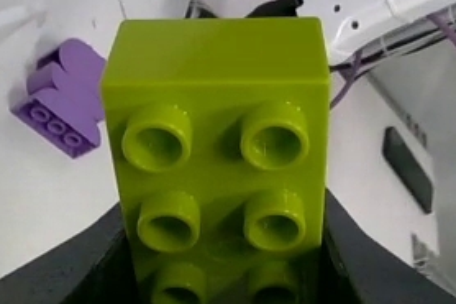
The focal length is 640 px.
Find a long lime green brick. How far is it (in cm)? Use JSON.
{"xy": [217, 102], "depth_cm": 9.0}
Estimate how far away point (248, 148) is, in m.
0.090
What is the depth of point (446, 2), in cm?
52.4
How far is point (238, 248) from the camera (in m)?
0.106
